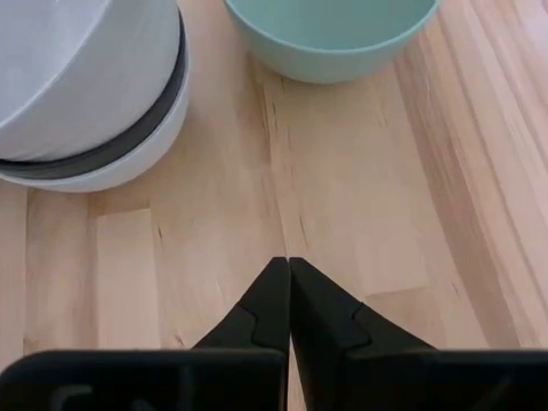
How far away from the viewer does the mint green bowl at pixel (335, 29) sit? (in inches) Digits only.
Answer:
11.6
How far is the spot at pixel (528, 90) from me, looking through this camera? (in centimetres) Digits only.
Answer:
29.9
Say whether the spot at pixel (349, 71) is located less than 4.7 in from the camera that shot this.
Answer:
No.
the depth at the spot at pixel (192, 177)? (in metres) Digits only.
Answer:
0.269
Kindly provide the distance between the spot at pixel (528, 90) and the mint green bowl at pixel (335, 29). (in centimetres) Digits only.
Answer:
16.0
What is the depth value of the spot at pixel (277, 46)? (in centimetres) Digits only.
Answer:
22.9
